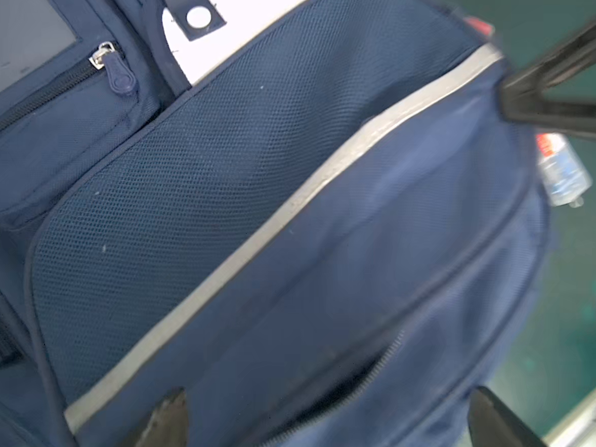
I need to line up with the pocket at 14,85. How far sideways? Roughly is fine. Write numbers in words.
Eighteen centimetres left.
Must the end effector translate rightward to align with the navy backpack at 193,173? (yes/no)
No.
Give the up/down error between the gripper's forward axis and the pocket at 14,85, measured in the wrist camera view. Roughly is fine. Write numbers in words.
Six centimetres up.
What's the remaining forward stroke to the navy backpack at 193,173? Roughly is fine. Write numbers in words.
Ten centimetres.
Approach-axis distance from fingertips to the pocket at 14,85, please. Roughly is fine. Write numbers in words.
Fifteen centimetres.
